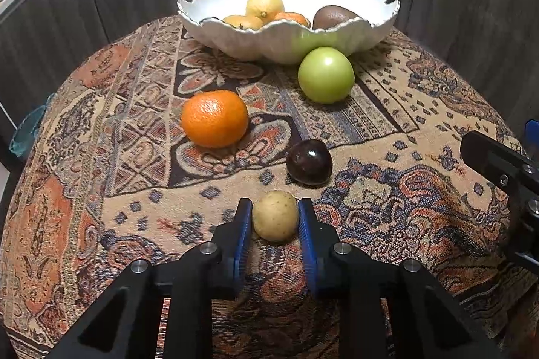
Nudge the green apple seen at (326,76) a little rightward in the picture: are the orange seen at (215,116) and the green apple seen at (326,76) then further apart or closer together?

further apart

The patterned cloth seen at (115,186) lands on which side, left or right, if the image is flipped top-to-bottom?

left

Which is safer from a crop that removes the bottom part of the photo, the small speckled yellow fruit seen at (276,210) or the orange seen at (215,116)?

the orange

